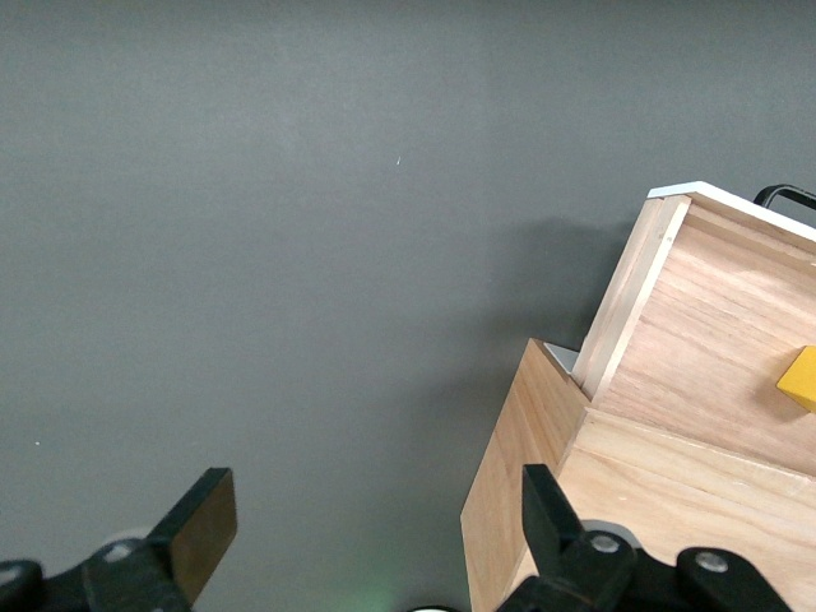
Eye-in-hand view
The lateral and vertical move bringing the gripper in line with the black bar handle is 32.9 centimeters right and 14.1 centimeters up.
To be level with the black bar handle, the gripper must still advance 26.7 centimeters.
